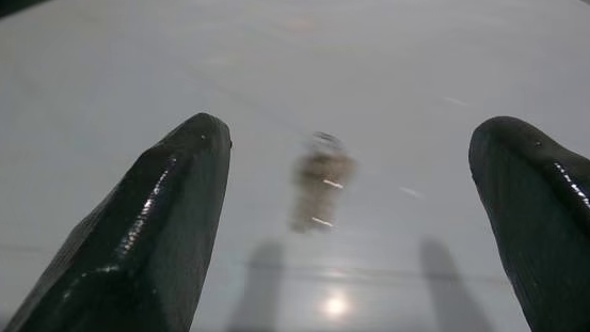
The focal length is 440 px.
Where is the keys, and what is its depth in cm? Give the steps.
Pixel: (321, 190)
Edge pixels: (294, 175), (338, 193)
Span in pixels = sqrt((338 - 294)^2 + (193 - 175)^2) = 48 px
Actual span: about 2.9 cm
Depth = focal length * actual span / span in pixels = 440 * 2.9 / 48 = 26.6 cm
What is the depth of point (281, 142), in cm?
29.5
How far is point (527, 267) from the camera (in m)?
0.077
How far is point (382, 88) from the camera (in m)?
0.376
